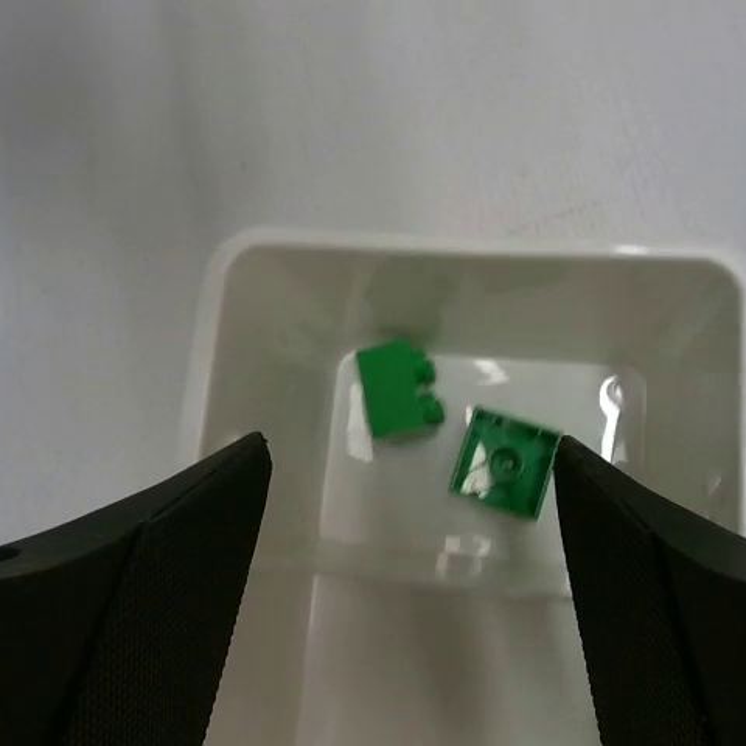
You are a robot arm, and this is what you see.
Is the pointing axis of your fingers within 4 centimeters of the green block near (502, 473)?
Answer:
no
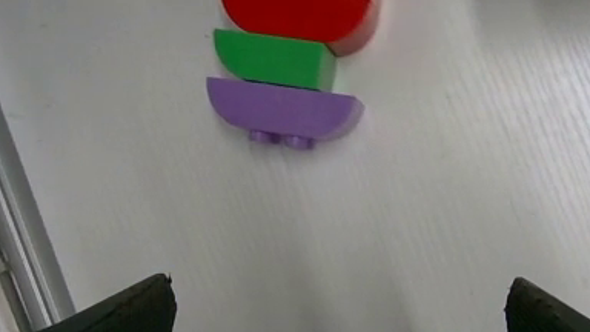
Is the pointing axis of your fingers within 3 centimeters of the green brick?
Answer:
no
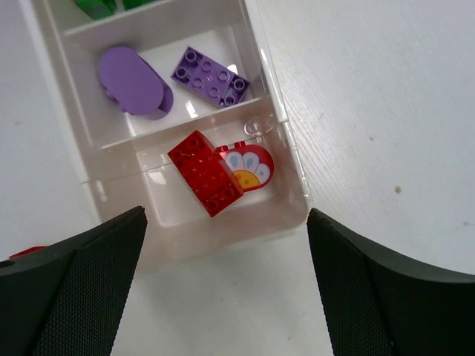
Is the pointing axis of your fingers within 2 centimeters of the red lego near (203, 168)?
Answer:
no
